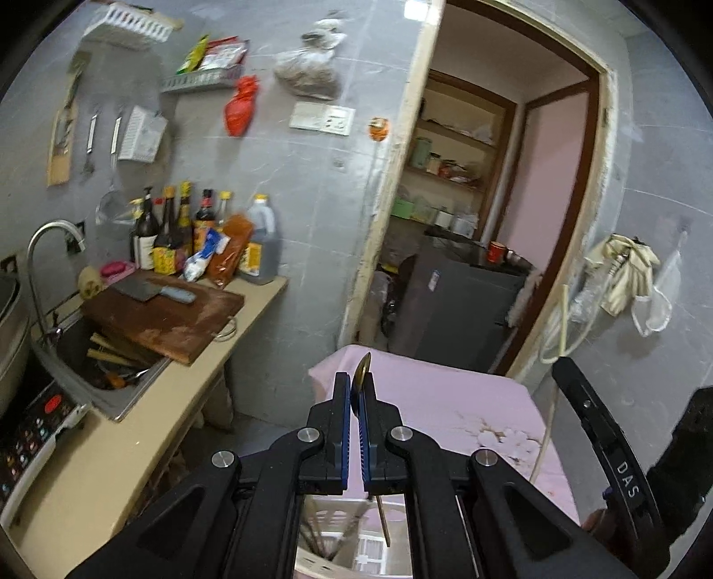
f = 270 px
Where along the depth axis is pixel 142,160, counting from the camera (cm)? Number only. 52.6
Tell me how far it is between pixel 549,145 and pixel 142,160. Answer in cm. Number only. 190.3
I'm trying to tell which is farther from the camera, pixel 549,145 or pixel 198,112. pixel 549,145
